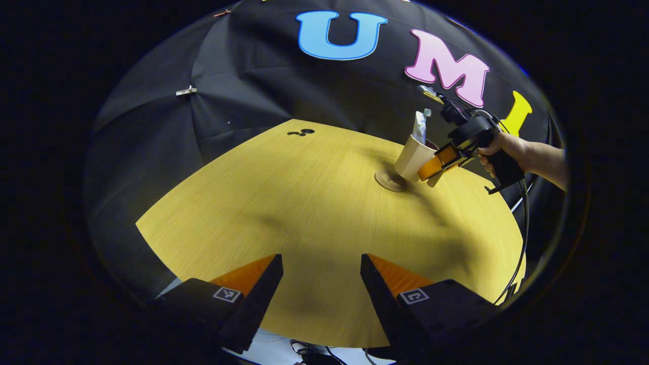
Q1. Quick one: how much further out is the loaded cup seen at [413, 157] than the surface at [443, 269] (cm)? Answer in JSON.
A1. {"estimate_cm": 11.7}

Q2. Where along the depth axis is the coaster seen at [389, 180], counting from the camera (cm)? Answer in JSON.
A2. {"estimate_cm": 40.2}

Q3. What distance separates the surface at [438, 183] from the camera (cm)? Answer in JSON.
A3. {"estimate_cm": 42.8}

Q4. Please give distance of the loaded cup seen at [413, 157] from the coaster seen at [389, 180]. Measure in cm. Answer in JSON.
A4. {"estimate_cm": 10.7}

